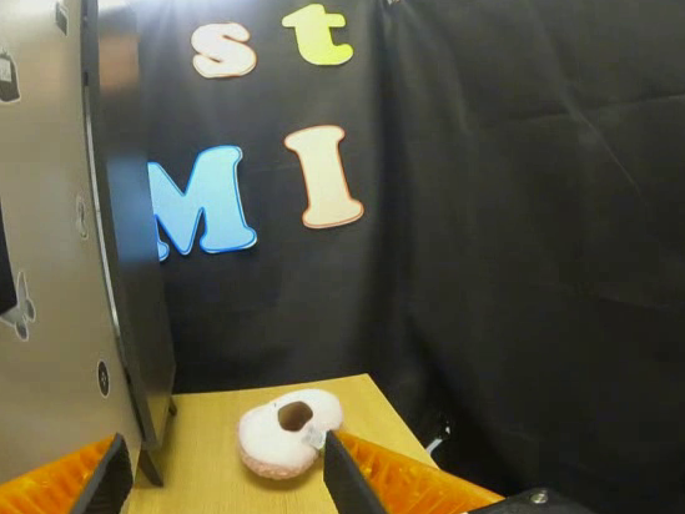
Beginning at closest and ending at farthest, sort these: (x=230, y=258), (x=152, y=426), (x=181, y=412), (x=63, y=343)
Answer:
1. (x=63, y=343)
2. (x=152, y=426)
3. (x=181, y=412)
4. (x=230, y=258)

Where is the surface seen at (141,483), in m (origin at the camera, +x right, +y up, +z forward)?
(-0.300, -0.436, 0.501)

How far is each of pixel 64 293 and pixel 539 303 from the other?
793 millimetres

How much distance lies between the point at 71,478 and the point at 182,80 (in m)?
1.108

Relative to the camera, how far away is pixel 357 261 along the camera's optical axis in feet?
3.364

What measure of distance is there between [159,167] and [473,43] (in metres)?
0.876

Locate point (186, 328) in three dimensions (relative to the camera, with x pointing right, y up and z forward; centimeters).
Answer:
(-38.4, -20.8, 92.8)

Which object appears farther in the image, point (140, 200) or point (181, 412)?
point (181, 412)

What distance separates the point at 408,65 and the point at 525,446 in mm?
1102

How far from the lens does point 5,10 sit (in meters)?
0.147

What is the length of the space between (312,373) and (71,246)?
814mm

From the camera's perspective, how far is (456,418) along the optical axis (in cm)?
94.1

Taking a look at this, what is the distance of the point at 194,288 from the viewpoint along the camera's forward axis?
3.053 ft

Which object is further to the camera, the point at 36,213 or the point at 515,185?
the point at 515,185

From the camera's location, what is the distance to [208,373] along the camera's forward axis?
3.104 ft

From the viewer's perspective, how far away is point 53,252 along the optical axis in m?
0.251

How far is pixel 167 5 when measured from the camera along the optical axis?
0.928 m

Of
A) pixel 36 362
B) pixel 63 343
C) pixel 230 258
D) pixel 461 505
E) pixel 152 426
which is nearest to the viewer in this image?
pixel 461 505

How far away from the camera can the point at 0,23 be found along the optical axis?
14.5 centimetres

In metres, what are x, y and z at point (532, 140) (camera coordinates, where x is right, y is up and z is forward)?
(0.410, 0.261, 0.728)

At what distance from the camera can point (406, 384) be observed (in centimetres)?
106.9

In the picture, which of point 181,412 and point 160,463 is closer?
point 160,463
